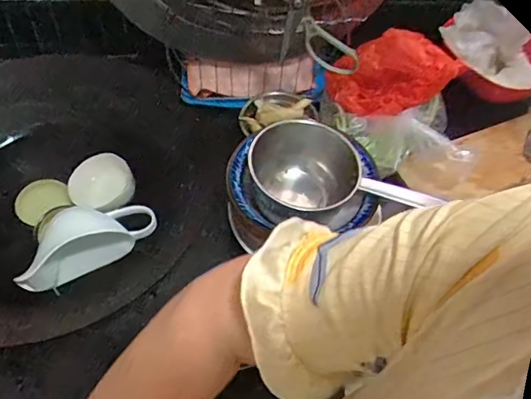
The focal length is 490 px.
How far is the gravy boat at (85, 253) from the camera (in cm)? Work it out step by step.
Endpoints: (13, 280), (155, 215)
Physical size ≈ 25.0 cm
Size in the image = √((155 − 13)² + (280 − 215)²) = 156 px
Distance = focal length × physical size / size in the image = 490 × 25.0 / 156 = 78.5 cm
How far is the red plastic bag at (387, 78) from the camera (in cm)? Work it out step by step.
Endpoints: (347, 113), (432, 42)
Physical size ≈ 16.5 cm
Size in the image = √((432 − 347)² + (113 − 42)²) = 111 px
Distance = focal length × physical size / size in the image = 490 × 16.5 / 111 = 72.8 cm
